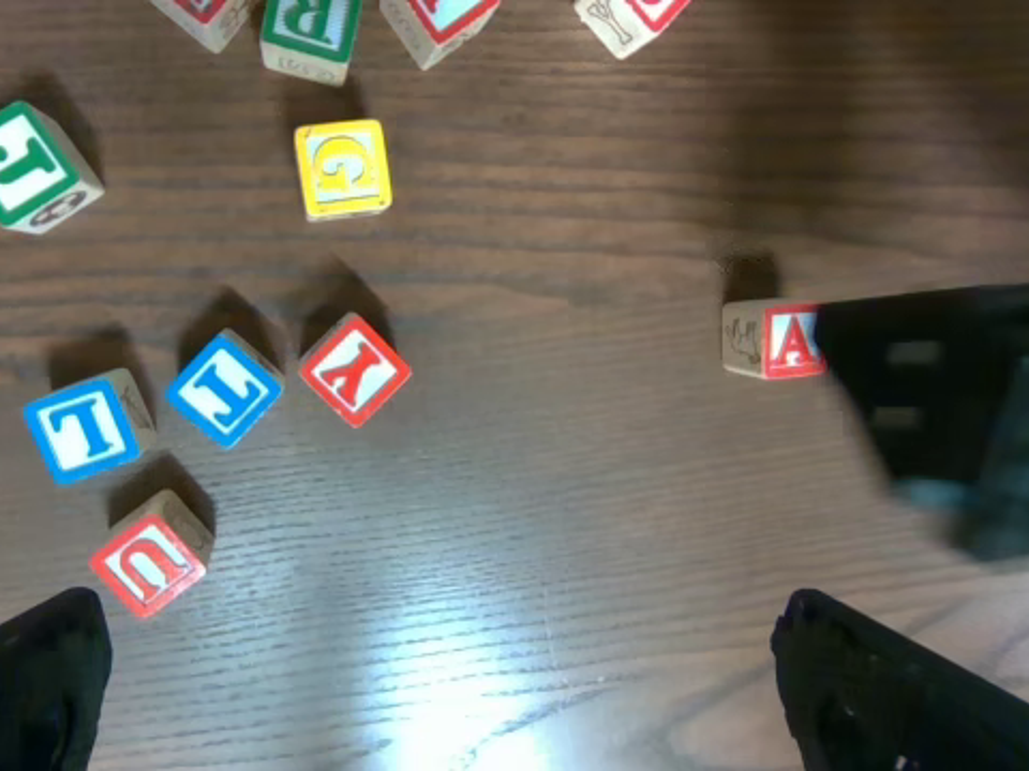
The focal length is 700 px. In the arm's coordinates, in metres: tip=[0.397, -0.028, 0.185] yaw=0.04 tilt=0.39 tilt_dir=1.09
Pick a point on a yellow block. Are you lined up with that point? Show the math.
Yellow block: pixel (341, 157)
Where the gripper would land: (342, 425)
Gap right in the image: about 0.000 m
Gap up in the image: about 0.094 m
Image right, in the arm's axes = (cos(yaw), sin(yaw)) = (cos(0.04), sin(0.04)) = (0.999, 0.040)
Image up, in the arm's axes = (-sin(yaw), cos(yaw)) = (-0.040, 0.999)
Move = gap right * image right + gap up * image up = 0.000 * (0.999, 0.040) + 0.094 * (-0.040, 0.999) = (-0.004, 0.094) m
New position = tip + move = (0.397, -0.028) + (-0.004, 0.094) = (0.393, 0.066) m
Distance to move = sqrt((-0.004)^2 + 0.094^2) = 0.094 m
Lined up (within 0.02 m)? 0.094 >= 0.02, so no
